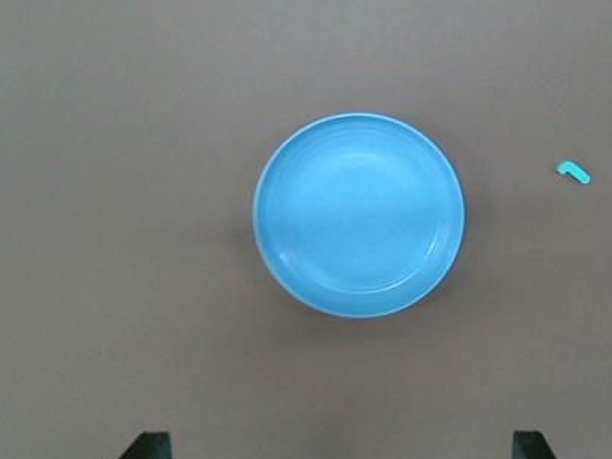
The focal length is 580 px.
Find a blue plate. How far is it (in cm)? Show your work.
Position in the image: (359, 215)
Edge pixels: (252, 216), (465, 216)
Size in the image = 465 - 252 = 213 px
True size ~ 19.9 cm
Depth = focal length * true size / size in the image = 580 * 19.9 / 213 = 54.2 cm
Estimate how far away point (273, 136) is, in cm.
54.8
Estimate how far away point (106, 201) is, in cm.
56.0
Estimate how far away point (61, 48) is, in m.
0.526
